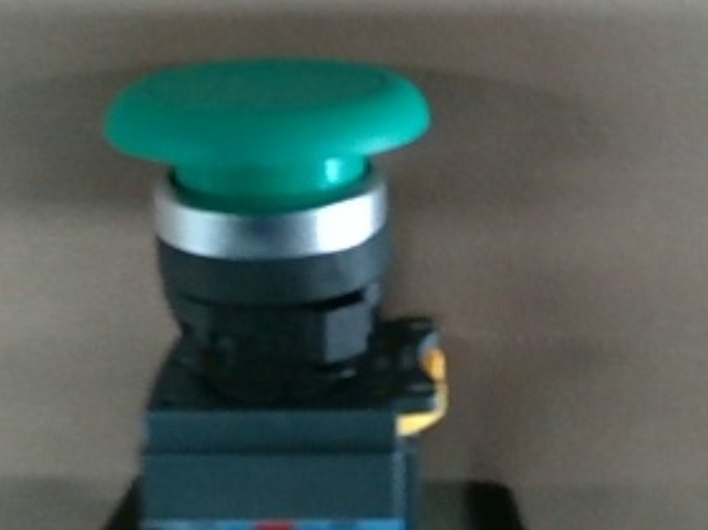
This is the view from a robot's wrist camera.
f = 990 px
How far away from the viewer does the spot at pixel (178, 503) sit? About 12.1 cm.
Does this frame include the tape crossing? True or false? False.
